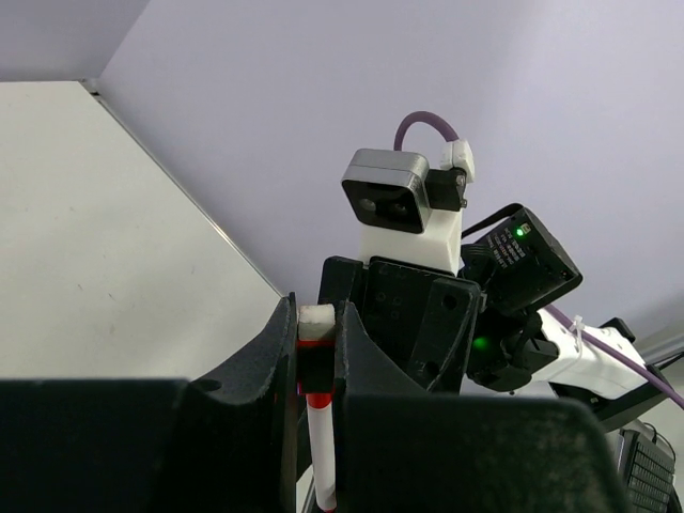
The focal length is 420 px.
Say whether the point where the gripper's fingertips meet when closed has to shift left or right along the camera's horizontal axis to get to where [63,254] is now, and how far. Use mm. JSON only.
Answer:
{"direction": "left", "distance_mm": 329}

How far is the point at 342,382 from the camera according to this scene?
0.078 metres

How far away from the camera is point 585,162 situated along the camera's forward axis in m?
0.655

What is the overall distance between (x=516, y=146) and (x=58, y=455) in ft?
2.398

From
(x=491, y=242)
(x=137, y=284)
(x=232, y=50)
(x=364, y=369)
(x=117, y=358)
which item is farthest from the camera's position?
(x=232, y=50)

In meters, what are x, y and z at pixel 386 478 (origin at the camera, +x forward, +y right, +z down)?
(0.033, 0.004, 0.017)

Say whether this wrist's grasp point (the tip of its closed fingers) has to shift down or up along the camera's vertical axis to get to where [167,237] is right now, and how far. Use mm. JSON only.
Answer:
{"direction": "up", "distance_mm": 51}

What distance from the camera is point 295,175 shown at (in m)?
0.759

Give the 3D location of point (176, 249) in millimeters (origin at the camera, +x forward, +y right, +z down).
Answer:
(654, -256, -15)

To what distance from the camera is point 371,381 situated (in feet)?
0.258

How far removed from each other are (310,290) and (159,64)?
493mm

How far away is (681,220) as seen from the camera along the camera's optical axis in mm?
661

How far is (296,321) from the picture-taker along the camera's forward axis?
0.396ft

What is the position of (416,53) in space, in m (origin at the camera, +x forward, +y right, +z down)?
(0.643, 0.117, -0.318)

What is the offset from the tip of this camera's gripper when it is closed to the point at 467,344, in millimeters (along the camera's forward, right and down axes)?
(56, 68, 24)

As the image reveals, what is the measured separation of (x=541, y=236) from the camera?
26.1cm

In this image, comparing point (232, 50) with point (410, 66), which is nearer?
point (410, 66)

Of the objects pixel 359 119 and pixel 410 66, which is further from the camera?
pixel 359 119

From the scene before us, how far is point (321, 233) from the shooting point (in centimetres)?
79.5

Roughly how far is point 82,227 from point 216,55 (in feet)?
1.194

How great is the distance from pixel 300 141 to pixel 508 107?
343 millimetres

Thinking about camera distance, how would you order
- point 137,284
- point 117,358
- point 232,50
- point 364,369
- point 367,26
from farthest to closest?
point 232,50 → point 367,26 → point 137,284 → point 117,358 → point 364,369

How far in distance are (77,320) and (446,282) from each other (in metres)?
0.440

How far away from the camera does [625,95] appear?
60.7cm

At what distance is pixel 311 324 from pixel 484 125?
2.077 feet

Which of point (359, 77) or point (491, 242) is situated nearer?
point (491, 242)

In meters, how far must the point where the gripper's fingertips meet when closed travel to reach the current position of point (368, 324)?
0.089
